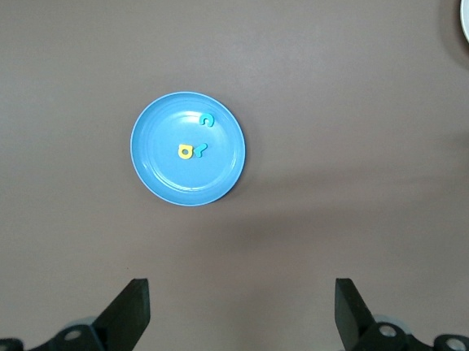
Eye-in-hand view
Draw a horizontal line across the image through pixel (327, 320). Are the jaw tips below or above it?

Above.

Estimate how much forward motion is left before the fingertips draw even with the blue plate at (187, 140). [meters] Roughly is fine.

0.40 metres.

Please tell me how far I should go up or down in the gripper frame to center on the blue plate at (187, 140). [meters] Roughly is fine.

Up by 0.07 metres.

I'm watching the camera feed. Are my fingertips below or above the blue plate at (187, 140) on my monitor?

Below.

